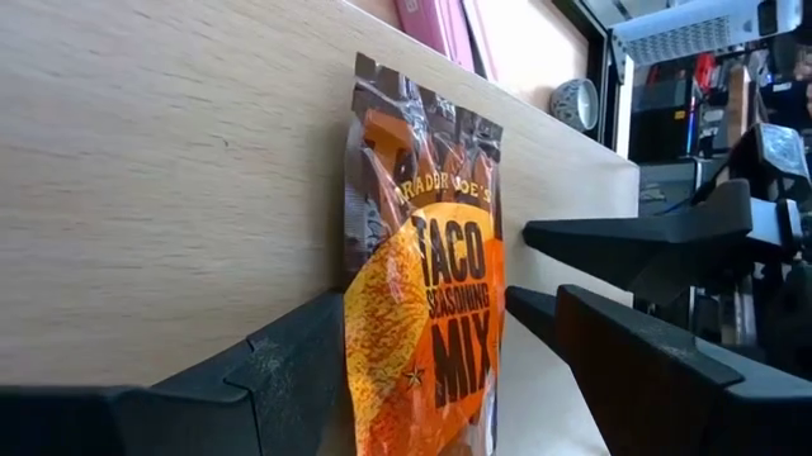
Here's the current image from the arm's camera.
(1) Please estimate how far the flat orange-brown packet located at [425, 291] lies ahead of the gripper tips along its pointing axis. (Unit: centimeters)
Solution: about 0.6 cm
